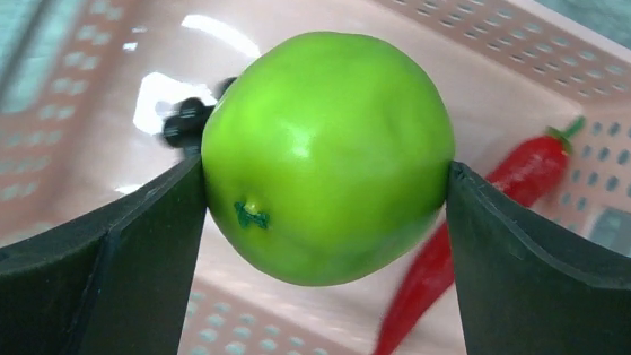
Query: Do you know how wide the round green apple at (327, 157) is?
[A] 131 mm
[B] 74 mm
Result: [B]
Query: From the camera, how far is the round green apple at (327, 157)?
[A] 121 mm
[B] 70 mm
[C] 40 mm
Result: [A]
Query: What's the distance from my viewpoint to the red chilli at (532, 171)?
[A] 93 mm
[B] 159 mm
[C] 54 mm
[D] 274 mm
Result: [D]
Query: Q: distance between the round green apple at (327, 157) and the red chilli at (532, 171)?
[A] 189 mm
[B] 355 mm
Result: [A]
